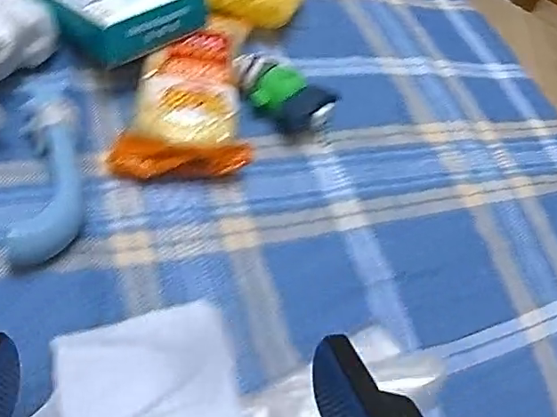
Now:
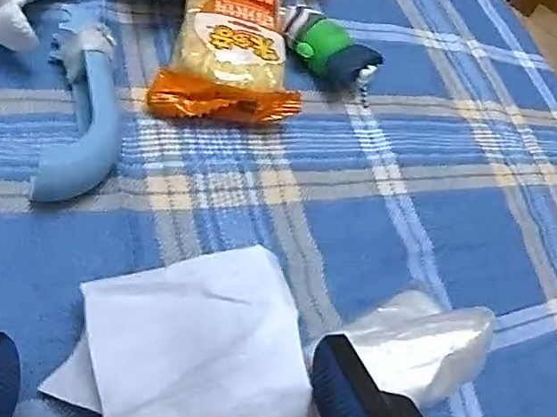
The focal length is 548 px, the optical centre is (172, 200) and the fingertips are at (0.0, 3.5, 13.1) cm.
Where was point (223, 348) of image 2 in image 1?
[167, 393]
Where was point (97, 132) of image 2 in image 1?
[61, 200]
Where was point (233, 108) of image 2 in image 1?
[188, 164]
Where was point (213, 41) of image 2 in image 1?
[166, 103]
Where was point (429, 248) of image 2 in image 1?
[390, 276]
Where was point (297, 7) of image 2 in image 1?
[253, 55]
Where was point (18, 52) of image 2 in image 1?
out of view
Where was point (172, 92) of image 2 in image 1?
[131, 155]
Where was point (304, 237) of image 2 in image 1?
[263, 278]
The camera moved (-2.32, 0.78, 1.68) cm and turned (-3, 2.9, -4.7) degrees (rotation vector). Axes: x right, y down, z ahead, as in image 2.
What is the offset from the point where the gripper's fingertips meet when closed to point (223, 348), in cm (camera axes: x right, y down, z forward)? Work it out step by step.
In image 1: (167, 393)
Lens distortion: small
Corrected for the turn = (167, 393) rotated by (3, -2.9, 4.7) degrees = (125, 360)
Shift in x = 125 − 223 = -98 px
Pixels from centre = 125 − 172 = -47 px
Depth = (focal length × move right − pixels from centre × move ahead) / shift = (548 × (-2.32) − (-47) × 1.68) / (-98) = (-1271.36 − (-78.96)) / (-98) = -1192.4 / (-98) = 12.2 cm
Right of the camera ≈ 1.2 cm
Down from the camera ≈ 3.4 cm
Offset = (right, down, depth) − fingertips = (1.2, 3.4, 12.2) − (0.0, 3.5, 13.1) = (1.2, -0.1, -0.9) cm
Is that point where the fingertips would close? yes
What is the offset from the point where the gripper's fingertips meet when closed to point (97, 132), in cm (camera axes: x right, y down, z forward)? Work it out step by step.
In image 1: (61, 200)
Lens distortion: small
Corrected for the turn = (61, 200) rotated by (3, -2.9, 4.7) degrees = (33, 161)
Shift in x = 33 − 97 = -64 px
Pixels from centre = 33 − 172 = -139 px
Depth = (focal length × move right − pixels from centre × move ahead) / shift = (548 × (-2.32) − (-139) × 1.68) / (-64) = (-1271.36 − (-233.52)) / (-64) = -1037.84 / (-64) = 16.2 cm
Right of the camera = (x − centre x) × depth / focal length = (97 − 172) × 16.2 / 548 = -2.2 cm
Down from the camera = (y − centre y) × depth / focal length = (132 − 200) × 16.2 / 548 = -2.0 cm
Offset = (right, down, depth) − fingertips = (-2.2, -2.0, 16.2) − (0.0, 3.5, 13.1) = (-2.2, -5.5, 3.1) cm
Is that point where the fingertips would close? no
